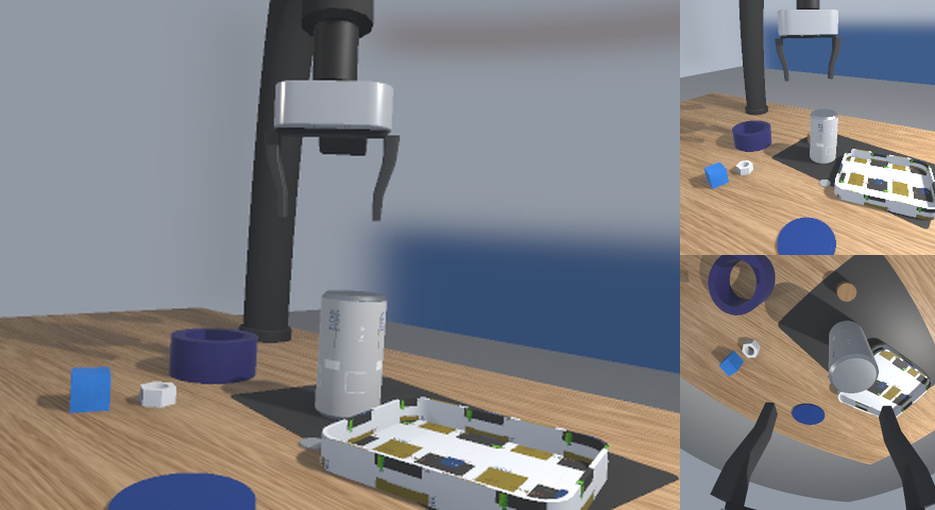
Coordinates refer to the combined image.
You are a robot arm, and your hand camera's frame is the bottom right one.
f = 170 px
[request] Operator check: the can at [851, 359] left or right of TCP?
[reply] right
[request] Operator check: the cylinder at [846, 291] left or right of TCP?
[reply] right
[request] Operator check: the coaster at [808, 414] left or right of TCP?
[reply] left
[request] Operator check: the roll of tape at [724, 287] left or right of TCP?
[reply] left
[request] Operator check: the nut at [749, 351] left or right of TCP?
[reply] left
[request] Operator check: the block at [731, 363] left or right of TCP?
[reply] left
